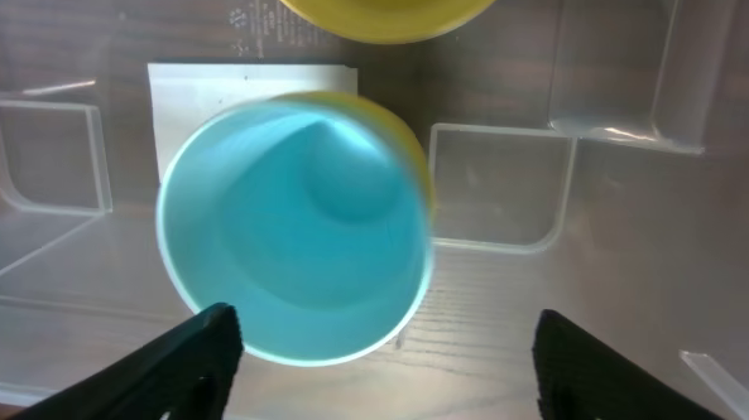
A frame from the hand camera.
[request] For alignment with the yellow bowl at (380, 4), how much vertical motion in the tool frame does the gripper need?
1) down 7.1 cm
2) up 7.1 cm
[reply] 2)
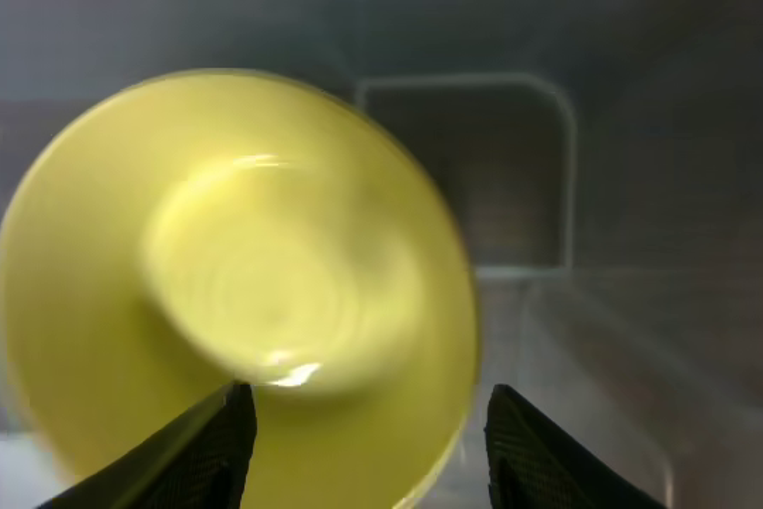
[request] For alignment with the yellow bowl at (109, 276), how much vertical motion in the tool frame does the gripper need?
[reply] up 0.7 cm
